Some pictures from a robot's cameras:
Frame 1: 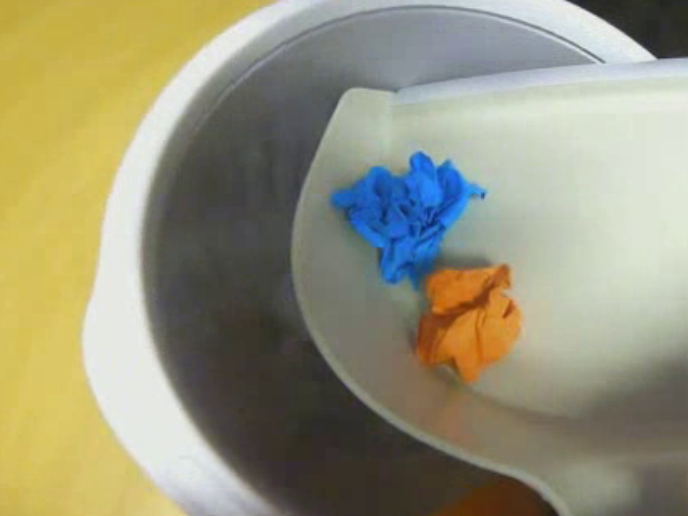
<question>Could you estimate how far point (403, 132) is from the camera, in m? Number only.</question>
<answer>0.198</answer>
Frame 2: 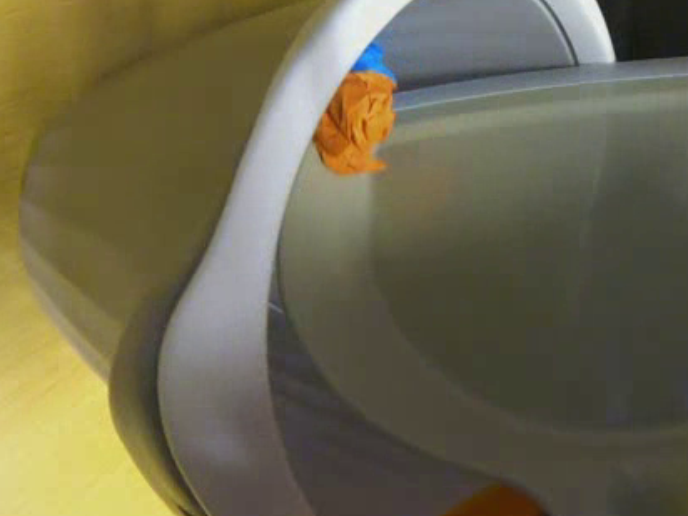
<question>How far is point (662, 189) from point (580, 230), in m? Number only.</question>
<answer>0.031</answer>
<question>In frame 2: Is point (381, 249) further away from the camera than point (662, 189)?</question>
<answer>Yes</answer>
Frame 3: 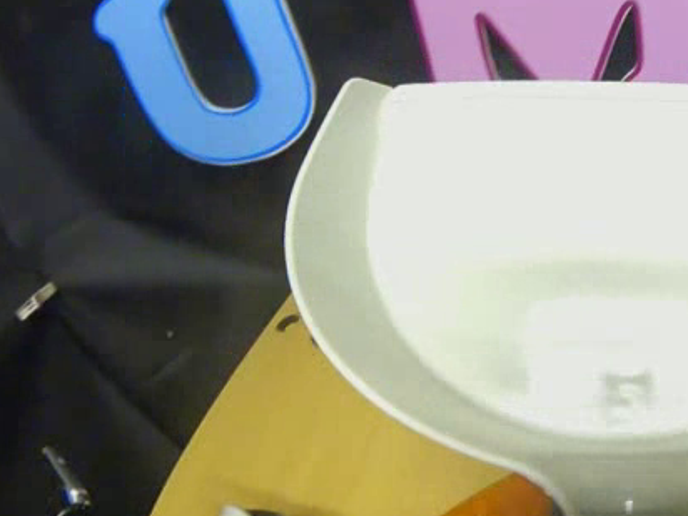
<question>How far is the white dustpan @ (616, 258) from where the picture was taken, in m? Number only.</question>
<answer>0.153</answer>
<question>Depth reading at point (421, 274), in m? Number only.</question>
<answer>0.186</answer>
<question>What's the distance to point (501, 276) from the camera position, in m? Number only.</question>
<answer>0.173</answer>
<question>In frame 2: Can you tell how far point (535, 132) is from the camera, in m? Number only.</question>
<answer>0.170</answer>
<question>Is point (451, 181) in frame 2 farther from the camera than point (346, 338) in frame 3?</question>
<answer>Yes</answer>
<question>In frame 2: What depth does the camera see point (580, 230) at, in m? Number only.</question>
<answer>0.156</answer>
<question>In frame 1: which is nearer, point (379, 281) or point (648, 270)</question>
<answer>point (648, 270)</answer>
